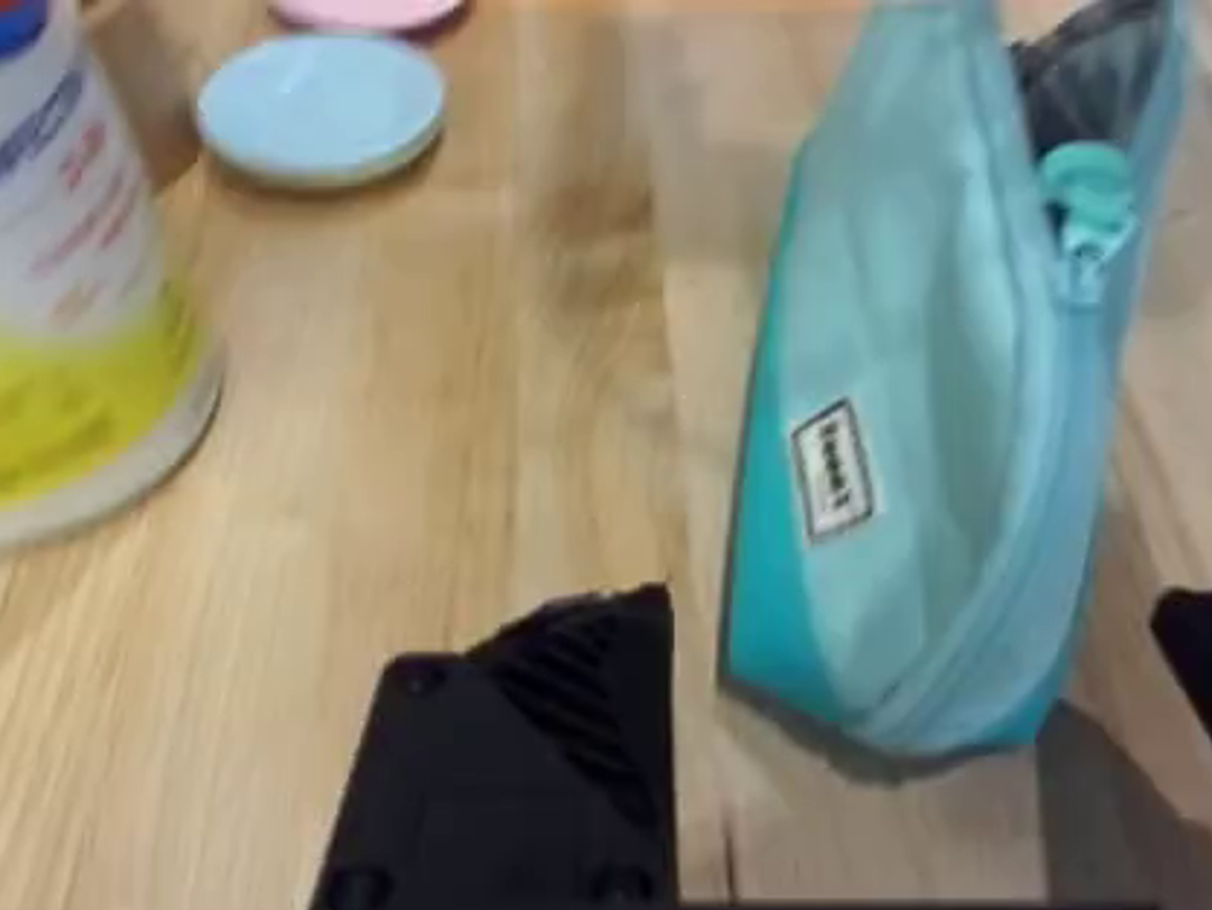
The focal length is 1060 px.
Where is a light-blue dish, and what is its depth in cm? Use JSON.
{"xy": [321, 103], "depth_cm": 35.7}
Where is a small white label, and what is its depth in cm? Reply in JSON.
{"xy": [832, 455], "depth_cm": 23.7}
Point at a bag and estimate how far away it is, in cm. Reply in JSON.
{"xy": [986, 149], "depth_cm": 21.9}
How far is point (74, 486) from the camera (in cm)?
25.3
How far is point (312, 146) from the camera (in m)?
0.341
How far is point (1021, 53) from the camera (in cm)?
32.7
